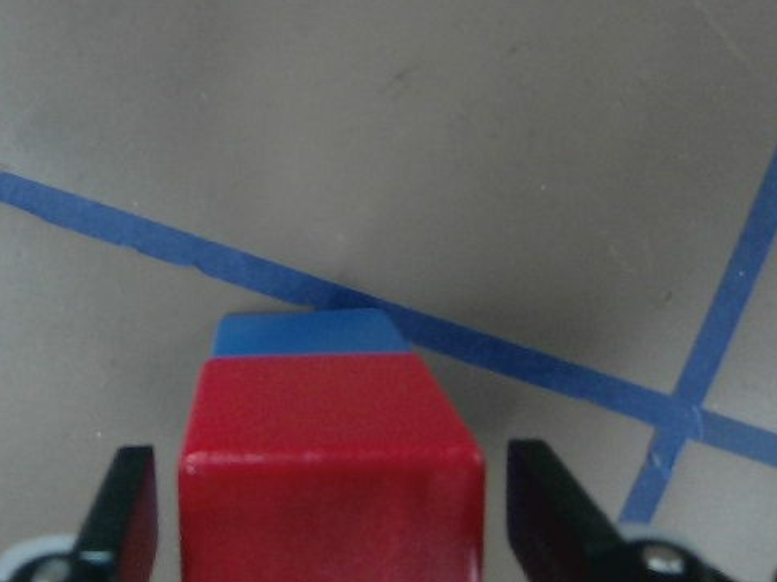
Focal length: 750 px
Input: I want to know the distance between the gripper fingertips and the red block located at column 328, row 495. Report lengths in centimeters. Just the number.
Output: 3.6
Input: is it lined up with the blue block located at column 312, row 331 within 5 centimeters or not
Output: Yep.
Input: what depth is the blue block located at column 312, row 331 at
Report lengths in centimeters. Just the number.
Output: 19.7
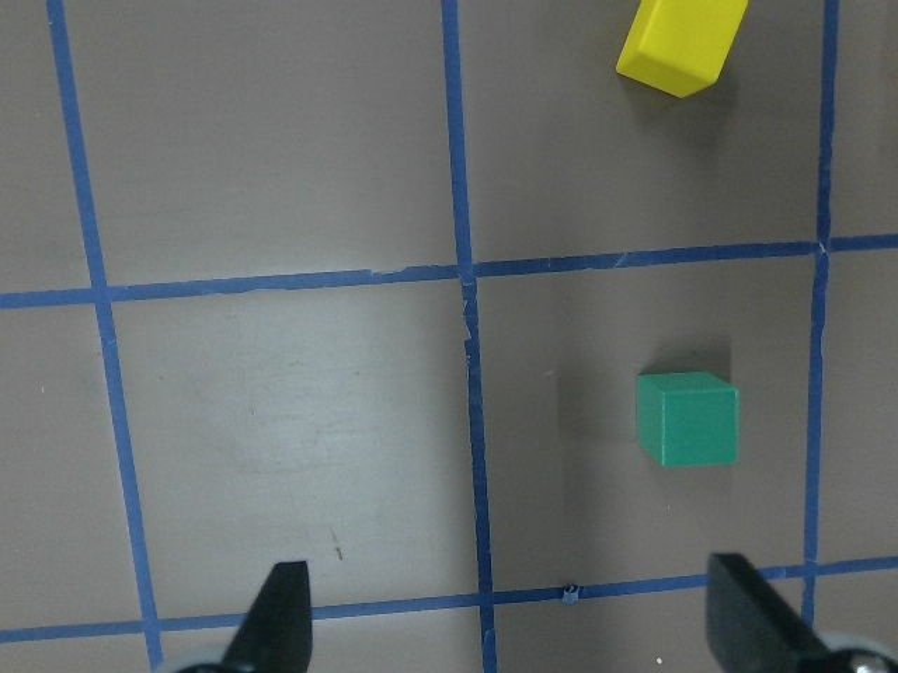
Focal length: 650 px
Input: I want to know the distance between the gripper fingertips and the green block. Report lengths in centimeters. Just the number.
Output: 27.8
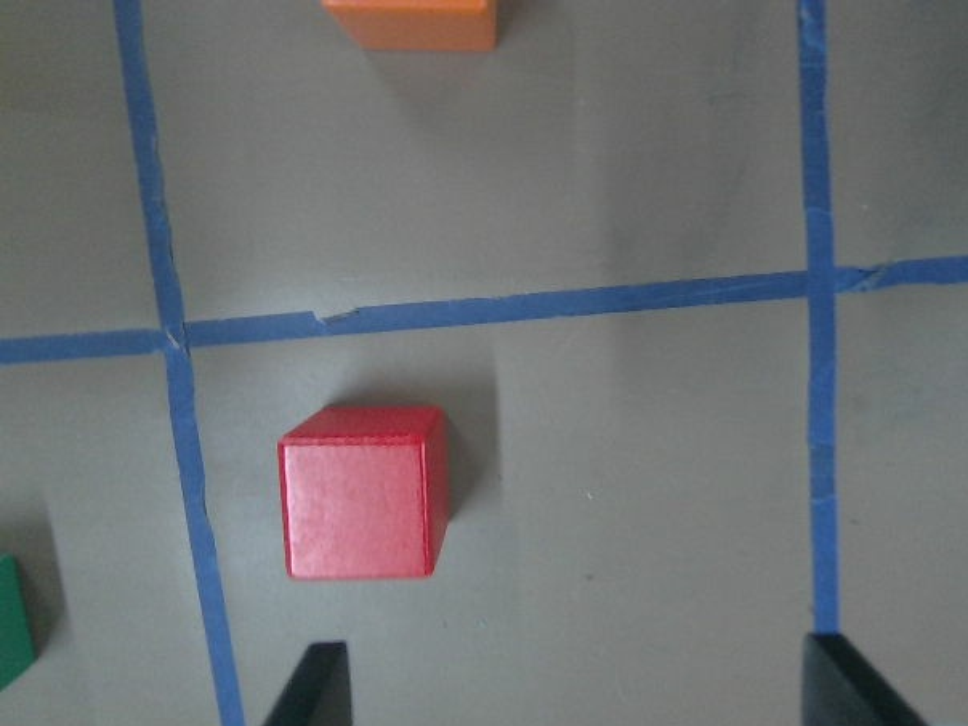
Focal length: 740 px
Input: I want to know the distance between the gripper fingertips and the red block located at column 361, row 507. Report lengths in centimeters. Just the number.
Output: 10.2
